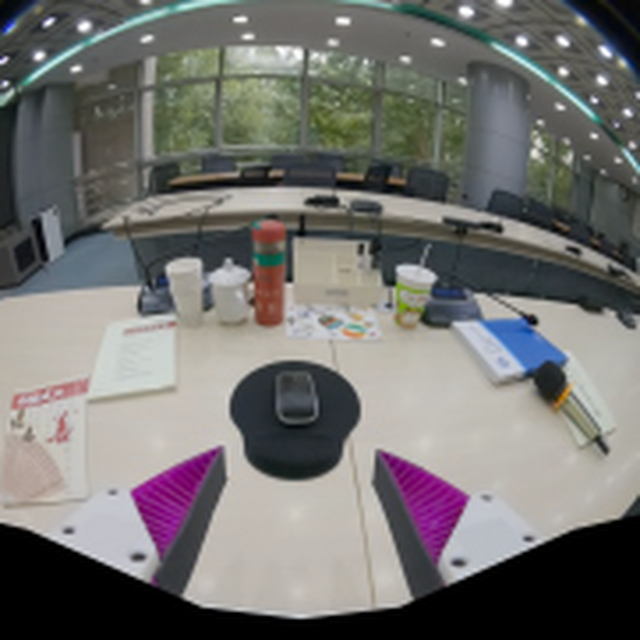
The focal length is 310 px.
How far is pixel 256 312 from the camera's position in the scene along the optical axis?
67.5 centimetres

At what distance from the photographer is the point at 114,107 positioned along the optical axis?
3.228 m

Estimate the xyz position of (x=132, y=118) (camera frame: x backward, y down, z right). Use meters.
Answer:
(-3.454, -3.354, -2.932)

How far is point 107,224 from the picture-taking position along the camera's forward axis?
157.1cm

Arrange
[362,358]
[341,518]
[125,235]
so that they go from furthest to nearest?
[125,235]
[362,358]
[341,518]

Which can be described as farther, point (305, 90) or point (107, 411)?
point (305, 90)

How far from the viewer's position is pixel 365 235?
75.03 inches

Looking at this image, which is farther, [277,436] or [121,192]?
[121,192]

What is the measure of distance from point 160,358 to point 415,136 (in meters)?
5.732

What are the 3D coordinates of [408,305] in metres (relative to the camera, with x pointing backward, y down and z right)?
(-0.664, -0.033, 0.195)

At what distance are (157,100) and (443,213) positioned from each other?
481.8 cm

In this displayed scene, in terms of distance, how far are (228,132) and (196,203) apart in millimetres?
3352

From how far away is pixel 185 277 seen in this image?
58.4 cm

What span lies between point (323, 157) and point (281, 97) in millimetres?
1317

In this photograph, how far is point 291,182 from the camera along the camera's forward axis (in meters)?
2.474

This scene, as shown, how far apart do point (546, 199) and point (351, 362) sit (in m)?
6.579

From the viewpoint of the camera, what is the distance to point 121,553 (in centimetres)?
5.4

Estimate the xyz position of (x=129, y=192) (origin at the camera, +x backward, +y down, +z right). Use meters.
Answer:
(-4.143, -2.208, -3.147)

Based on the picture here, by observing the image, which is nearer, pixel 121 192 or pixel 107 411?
pixel 107 411

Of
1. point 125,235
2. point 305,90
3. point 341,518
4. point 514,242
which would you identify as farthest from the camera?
point 305,90

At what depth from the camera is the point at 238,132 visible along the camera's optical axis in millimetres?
4251

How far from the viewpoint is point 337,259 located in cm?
80.6

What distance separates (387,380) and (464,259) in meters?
2.145
